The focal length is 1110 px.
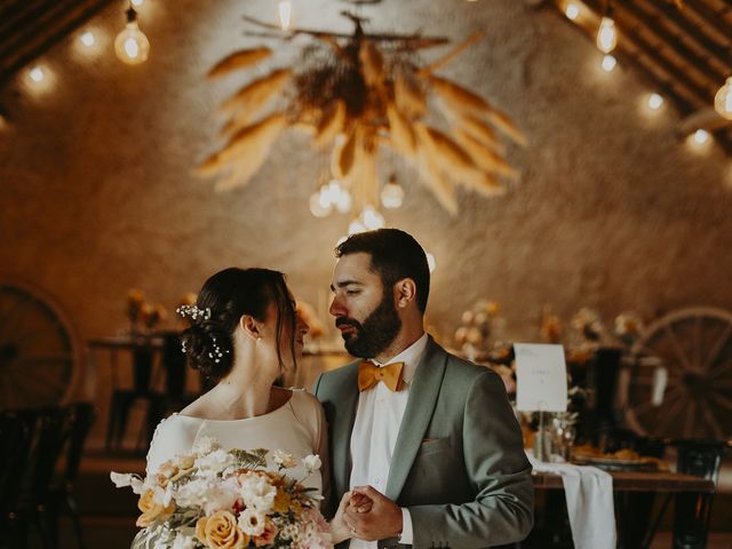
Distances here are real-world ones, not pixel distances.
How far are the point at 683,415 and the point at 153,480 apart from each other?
948cm

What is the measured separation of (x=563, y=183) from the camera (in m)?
11.2

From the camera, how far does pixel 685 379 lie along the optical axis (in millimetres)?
10883

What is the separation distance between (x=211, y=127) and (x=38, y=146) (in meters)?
1.66

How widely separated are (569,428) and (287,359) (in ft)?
5.51

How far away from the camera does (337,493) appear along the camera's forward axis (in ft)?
8.83

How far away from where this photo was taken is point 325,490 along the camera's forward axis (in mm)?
2693

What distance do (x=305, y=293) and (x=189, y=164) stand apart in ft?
5.60

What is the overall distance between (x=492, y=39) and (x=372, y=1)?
4.19ft

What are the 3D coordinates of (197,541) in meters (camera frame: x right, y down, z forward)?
(-0.33, 0.52, 2.16)

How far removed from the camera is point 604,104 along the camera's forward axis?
1130cm

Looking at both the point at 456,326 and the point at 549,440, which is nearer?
the point at 549,440

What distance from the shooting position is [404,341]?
278cm

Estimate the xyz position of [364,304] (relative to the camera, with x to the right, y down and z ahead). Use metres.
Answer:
(0.00, 0.07, 2.73)

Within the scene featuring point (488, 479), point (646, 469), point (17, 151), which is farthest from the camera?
point (17, 151)

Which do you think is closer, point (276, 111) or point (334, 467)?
point (334, 467)

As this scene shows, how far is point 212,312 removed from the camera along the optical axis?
2.71 metres

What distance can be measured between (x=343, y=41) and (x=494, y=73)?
1569mm

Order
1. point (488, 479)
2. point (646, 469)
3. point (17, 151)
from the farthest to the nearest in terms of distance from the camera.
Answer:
point (17, 151) → point (646, 469) → point (488, 479)

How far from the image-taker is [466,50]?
36.8ft

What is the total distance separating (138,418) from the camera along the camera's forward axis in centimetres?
1068

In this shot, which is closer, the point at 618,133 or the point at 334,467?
the point at 334,467

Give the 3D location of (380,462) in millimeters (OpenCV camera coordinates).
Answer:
(35, 455, 2680)
